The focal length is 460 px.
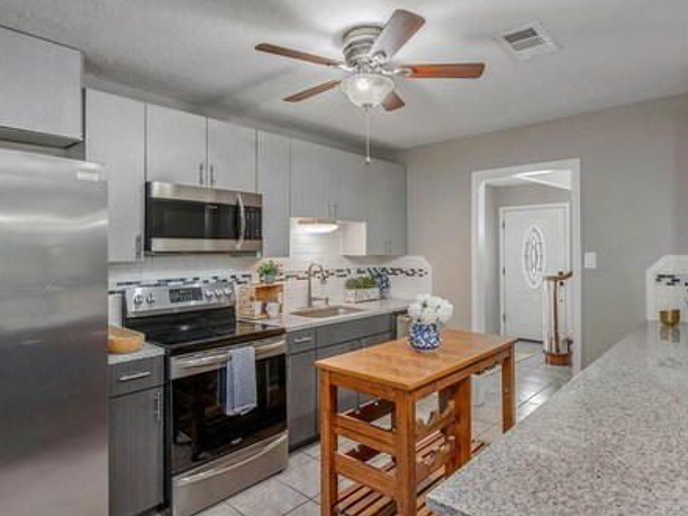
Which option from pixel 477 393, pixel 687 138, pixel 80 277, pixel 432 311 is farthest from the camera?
pixel 477 393

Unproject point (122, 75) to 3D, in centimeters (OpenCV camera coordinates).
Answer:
(-129, -107, 271)

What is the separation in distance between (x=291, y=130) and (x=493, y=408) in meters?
2.88

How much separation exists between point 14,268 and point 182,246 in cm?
108

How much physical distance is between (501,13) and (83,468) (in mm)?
2609

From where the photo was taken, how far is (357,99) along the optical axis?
2.20 metres

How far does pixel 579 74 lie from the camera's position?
2.65 m

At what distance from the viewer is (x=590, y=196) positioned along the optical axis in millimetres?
3413

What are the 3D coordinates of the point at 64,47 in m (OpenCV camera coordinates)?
(-1.35, -1.02, 2.26)

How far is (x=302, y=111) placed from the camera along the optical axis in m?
3.44

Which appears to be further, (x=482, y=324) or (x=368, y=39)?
(x=482, y=324)

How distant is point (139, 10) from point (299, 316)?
2238 millimetres

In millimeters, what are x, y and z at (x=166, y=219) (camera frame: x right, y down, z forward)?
(-1036, -227, 2730)

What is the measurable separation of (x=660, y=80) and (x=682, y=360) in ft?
5.66

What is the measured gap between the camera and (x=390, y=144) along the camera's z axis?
4.45m

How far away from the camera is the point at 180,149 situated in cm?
283

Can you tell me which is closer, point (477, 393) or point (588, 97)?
point (588, 97)

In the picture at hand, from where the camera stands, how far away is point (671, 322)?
290cm

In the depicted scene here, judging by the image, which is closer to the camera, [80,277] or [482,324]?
[80,277]

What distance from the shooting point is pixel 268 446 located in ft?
9.11

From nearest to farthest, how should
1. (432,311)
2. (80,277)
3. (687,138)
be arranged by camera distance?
(80,277) < (432,311) < (687,138)

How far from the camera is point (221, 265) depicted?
337 cm

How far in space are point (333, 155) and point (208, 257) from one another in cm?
133
